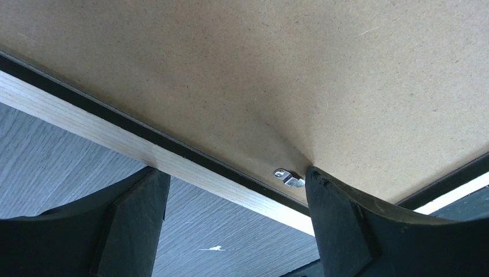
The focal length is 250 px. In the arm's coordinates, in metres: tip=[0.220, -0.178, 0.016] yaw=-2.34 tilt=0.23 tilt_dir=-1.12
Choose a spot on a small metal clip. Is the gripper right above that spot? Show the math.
Small metal clip: at (289, 177)
Going straight down, the gripper lands at: (238, 160)
Error right in the picture ≈ 0.034 m
Error up in the picture ≈ -0.016 m
Picture right, in the arm's axes = (cos(yaw), sin(yaw)) = (cos(-2.34), sin(-2.34)) = (-0.696, -0.718)
Picture up, in the arm's axes = (-sin(yaw), cos(yaw)) = (0.718, -0.696)
Move = error right · picture right + error up · picture up = 0.034 · (-0.696, -0.718) + (-0.016) · (0.718, -0.696) = (-0.035, -0.013) m
New position = tip + move = (0.220, -0.178) + (-0.035, -0.013) = (0.185, -0.191) m
Length of the move = √((-0.035)² + (-0.013)²) = 0.037 m
Lined up (within 0.02 m)? 0.037 ≥ 0.02, so no
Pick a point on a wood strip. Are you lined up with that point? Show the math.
Wood strip: at (21, 95)
Going straight down, the gripper lands at: (238, 160)
Error right in the picture ≈ -0.099 m
Error up in the picture ≈ 0.053 m
Picture right, in the arm's axes = (cos(yaw), sin(yaw)) = (cos(-2.34), sin(-2.34)) = (-0.696, -0.718)
Picture up, in the arm's axes = (-sin(yaw), cos(yaw)) = (0.718, -0.696)
Move = error right · picture right + error up · picture up = -0.099 · (-0.696, -0.718) + 0.053 · (0.718, -0.696) = (0.107, 0.034) m
New position = tip + move = (0.220, -0.178) + (0.107, 0.034) = (0.327, -0.144) m
Length of the move = √(0.107² + 0.034²) = 0.112 m
Lined up (within 0.02 m)? 0.112 ≥ 0.02, so no
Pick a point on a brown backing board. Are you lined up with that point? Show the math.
Brown backing board: at (340, 86)
Going straight down, the gripper lands at: (238, 160)
Error right in the picture ≈ 0.052 m
Error up in the picture ≈ 0.050 m
Picture right, in the arm's axes = (cos(yaw), sin(yaw)) = (cos(-2.34), sin(-2.34)) = (-0.696, -0.718)
Picture up, in the arm's axes = (-sin(yaw), cos(yaw)) = (0.718, -0.696)
Move = error right · picture right + error up · picture up = 0.052 · (-0.696, -0.718) + 0.050 · (0.718, -0.696) = (0.000, -0.072) m
New position = tip + move = (0.220, -0.178) + (0.000, -0.072) = (0.220, -0.250) m
Length of the move = √(0.000² + (-0.072)²) = 0.072 m
Lined up (within 0.02 m)? 0.072 ≥ 0.02, so no
